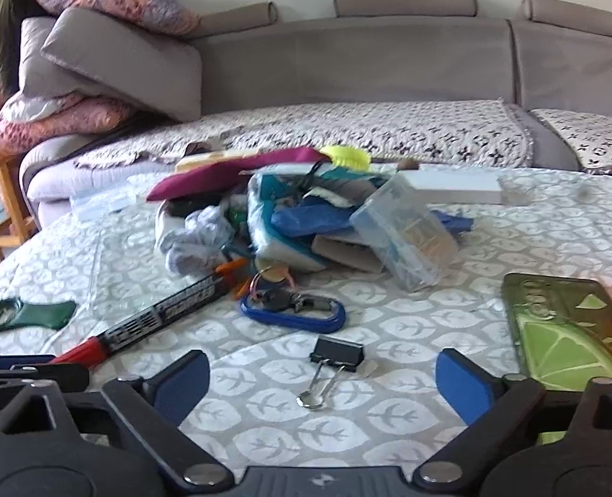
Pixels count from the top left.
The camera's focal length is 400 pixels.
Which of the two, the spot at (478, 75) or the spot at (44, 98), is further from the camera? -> the spot at (478, 75)
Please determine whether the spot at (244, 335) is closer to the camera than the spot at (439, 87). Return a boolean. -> true
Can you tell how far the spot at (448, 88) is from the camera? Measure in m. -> 1.37 m
